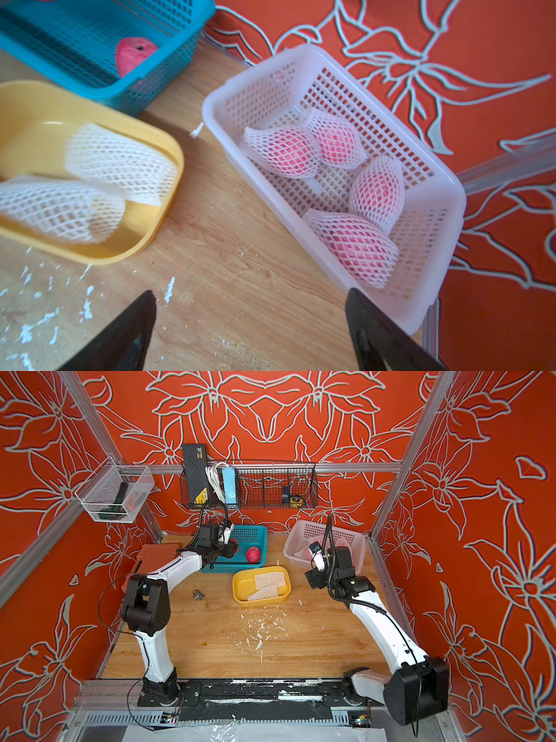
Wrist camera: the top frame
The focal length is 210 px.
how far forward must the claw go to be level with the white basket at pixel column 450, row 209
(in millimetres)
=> approximately 198mm
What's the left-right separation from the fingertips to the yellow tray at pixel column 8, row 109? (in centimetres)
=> left: 31.6cm
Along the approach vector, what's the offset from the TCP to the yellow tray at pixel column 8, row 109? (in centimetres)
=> approximately 21.4cm
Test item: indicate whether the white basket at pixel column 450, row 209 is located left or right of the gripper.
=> right
